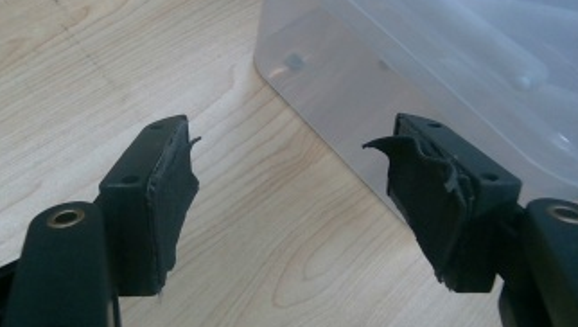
From the viewpoint of this photo, the spot at pixel (124, 31) is 0.250 meters away.
A straight line from the spot at pixel (341, 266) to the spot at pixel (74, 31) would be 0.223 meters long.
The distance from the camera to the spot at pixel (74, 31) comes out to 0.243 meters.
From the lens, the spot at pixel (237, 27) is about 0.269 meters away.
